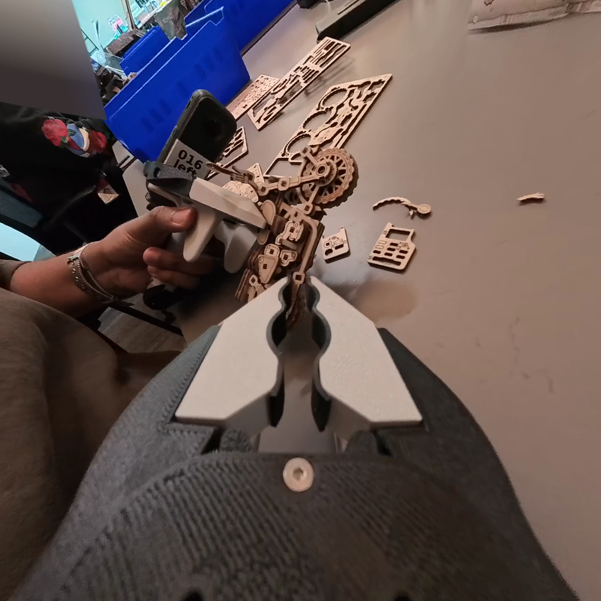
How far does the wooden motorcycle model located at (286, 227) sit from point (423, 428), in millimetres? Best guess: 124 mm.
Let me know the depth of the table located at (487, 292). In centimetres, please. I'd estimate 14.4 cm.
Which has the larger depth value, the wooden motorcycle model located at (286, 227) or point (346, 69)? Point (346, 69) sits farther back.
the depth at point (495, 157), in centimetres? It's roughly 18.2 cm from the lens.
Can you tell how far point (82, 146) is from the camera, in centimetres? Around 78.9 cm.
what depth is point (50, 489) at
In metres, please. Around 0.138 m.
